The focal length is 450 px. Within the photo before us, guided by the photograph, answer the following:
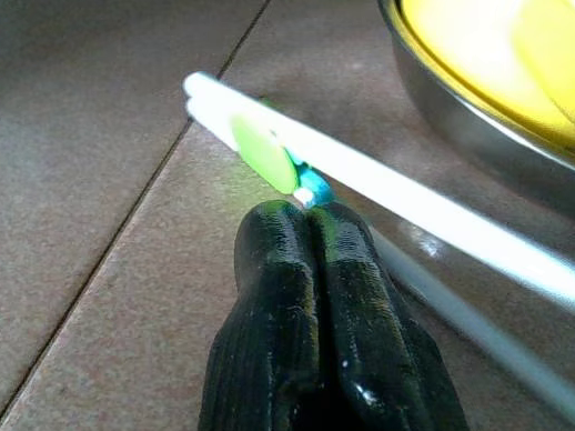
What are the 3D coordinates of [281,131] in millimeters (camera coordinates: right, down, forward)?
(-2, -23, 122)

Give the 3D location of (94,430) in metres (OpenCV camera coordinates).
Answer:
(-0.037, 0.041, 0.086)

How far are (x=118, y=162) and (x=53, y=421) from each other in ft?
0.23

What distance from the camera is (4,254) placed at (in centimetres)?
10.5

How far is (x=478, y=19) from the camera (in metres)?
0.12

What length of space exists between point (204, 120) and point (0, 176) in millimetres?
59

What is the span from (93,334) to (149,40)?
0.12 meters

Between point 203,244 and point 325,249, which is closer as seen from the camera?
point 325,249

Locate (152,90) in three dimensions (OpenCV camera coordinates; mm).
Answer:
(-45, -42, 149)

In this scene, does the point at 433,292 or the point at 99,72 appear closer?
the point at 433,292

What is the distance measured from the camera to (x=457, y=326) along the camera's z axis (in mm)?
109

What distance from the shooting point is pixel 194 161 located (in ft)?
0.43

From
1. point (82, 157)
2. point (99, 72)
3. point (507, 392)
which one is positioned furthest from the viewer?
point (99, 72)

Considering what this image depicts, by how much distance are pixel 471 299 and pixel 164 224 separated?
8.1 cm

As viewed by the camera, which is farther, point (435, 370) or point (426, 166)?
point (426, 166)

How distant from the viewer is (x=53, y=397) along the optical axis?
8.8 centimetres

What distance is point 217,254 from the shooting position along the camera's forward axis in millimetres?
114

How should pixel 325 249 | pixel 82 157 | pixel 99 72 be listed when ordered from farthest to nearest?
pixel 99 72
pixel 82 157
pixel 325 249

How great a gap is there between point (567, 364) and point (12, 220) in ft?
0.46

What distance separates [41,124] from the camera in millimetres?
132

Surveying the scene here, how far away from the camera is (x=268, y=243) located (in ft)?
0.27

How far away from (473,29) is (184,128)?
3.43 inches

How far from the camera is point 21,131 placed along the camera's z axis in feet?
0.42
